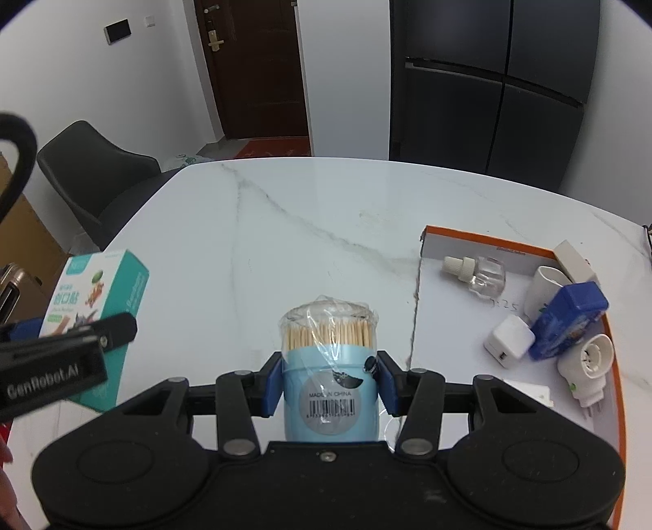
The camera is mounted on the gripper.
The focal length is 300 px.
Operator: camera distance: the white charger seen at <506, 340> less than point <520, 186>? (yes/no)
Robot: yes
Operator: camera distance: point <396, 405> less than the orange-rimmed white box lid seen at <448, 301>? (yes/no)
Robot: yes
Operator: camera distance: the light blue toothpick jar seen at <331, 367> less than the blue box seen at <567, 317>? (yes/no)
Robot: yes
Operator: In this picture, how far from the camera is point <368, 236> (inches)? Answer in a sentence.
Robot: Point <368, 236> sits 15.5 in from the camera.
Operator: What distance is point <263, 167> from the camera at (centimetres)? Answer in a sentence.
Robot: Measured from the camera, point <263, 167> is 53.7 cm away.
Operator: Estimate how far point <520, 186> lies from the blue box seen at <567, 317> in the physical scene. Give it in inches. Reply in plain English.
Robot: Straight-line distance, the blue box seen at <567, 317> to point <520, 186>: 14.4 in.
